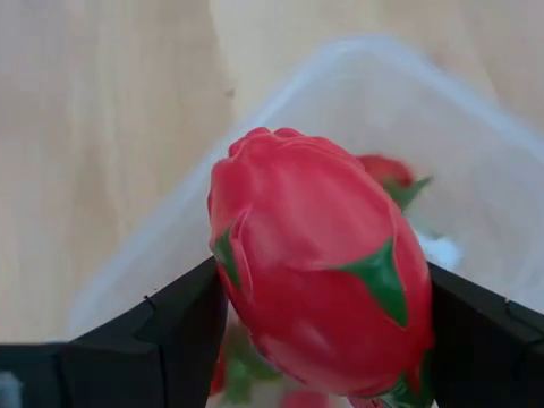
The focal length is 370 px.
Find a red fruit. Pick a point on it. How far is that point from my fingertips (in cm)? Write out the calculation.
Where the fingertips would meet: pixel (311, 268), depth ≈ 10.9 cm
Red fruit: pixel (323, 270), depth ≈ 7.3 cm
Forward = object depth − fingertip depth = 7.3 − 10.9 = -3.6 cm
Right of the fingertips ≈ -0.1 cm
Down from the fingertips ≈ -0.6 cm
Distance = √(forward² + right² + down²) = √((-3.6)² + (-0.1)² + (-0.6)²) = 3.7 cm
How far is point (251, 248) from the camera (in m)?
0.078
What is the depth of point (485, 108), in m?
0.194
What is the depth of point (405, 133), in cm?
19.3
